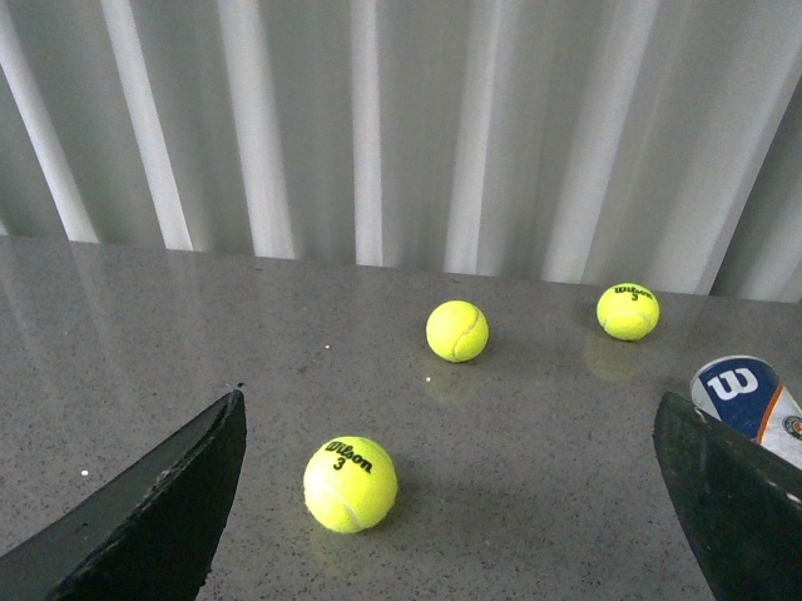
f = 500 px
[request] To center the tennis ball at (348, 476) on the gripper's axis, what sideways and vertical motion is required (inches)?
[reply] left: 1.7 inches, down: 8.1 inches
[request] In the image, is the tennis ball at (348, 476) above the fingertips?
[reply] no
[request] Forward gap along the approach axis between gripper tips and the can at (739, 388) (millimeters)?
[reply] around 218 millimeters
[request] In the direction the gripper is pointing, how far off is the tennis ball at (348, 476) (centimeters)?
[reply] around 16.6 centimeters
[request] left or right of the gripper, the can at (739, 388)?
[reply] right
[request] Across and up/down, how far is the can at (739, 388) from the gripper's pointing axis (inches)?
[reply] right: 9.8 inches, down: 6.8 inches
